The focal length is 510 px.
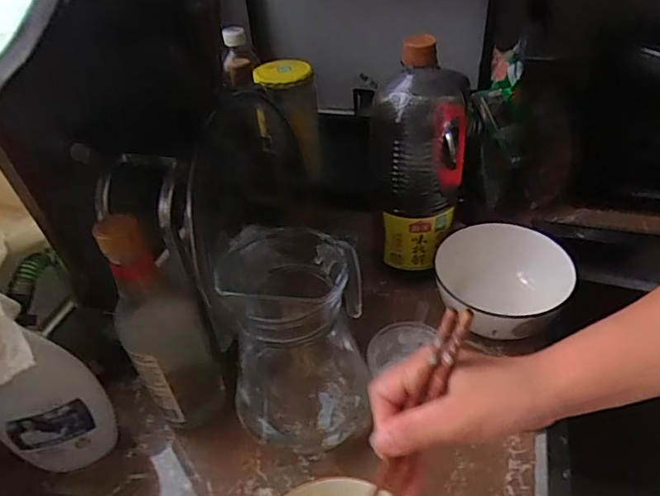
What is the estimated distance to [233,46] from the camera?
2.409 ft

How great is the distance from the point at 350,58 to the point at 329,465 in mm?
644

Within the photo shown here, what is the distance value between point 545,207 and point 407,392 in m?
0.53

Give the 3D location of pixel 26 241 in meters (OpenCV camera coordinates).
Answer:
(-0.295, -0.006, 0.512)

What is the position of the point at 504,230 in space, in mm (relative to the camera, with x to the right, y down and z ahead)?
(213, -22, 607)

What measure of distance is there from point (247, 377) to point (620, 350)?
35.9cm

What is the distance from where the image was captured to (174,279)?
466mm

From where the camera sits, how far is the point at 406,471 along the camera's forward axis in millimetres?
328

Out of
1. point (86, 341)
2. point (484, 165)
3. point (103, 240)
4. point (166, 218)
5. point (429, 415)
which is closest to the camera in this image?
point (429, 415)

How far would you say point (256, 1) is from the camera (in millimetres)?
717

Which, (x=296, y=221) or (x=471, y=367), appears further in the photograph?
(x=296, y=221)

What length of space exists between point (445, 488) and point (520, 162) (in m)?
0.43

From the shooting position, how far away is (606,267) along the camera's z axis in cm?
72.7

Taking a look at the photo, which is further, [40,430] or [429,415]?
[40,430]

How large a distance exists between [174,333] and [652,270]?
0.67 m

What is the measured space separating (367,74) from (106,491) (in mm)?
730

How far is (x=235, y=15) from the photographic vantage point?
0.73 metres

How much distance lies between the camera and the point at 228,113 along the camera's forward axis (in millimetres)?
551

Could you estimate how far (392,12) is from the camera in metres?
0.74

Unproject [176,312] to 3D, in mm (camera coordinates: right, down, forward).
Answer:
(-137, 58, 464)

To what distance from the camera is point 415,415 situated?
312 millimetres

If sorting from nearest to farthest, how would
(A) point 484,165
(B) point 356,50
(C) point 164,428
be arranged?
1. (C) point 164,428
2. (A) point 484,165
3. (B) point 356,50

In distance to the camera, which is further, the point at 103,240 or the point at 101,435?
the point at 101,435
